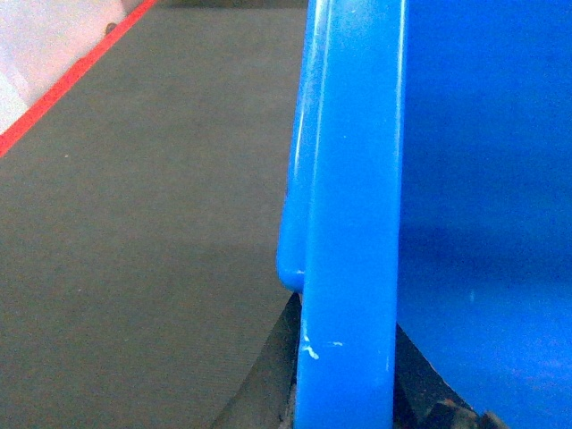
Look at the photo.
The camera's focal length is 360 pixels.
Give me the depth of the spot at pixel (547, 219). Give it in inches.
Approx. 8.8 inches.
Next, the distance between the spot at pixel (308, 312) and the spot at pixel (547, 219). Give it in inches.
Approx. 8.7 inches.
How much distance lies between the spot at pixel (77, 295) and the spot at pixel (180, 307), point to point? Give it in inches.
Approx. 4.7 inches.
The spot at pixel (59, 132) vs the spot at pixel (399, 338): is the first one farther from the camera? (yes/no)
Yes.
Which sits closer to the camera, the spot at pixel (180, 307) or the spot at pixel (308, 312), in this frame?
The spot at pixel (308, 312).
